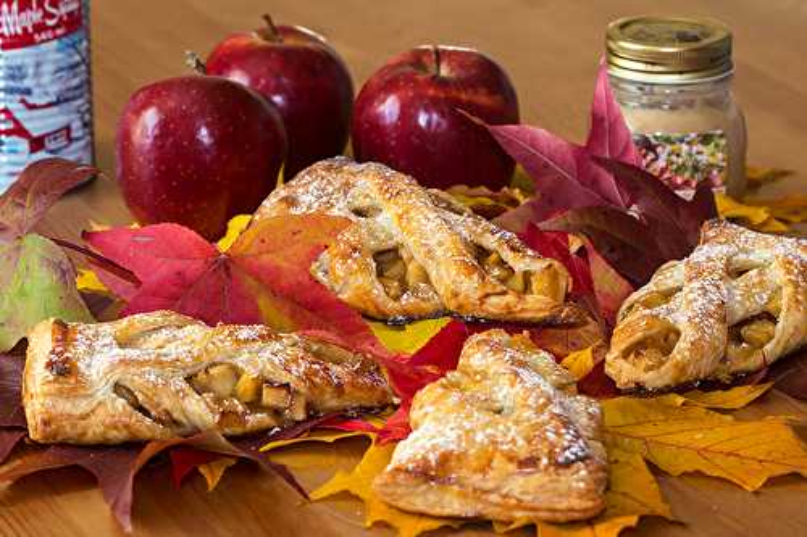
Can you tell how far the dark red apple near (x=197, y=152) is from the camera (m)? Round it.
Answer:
1.2
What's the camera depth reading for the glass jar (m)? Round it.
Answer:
1.2
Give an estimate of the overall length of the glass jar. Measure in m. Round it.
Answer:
0.1
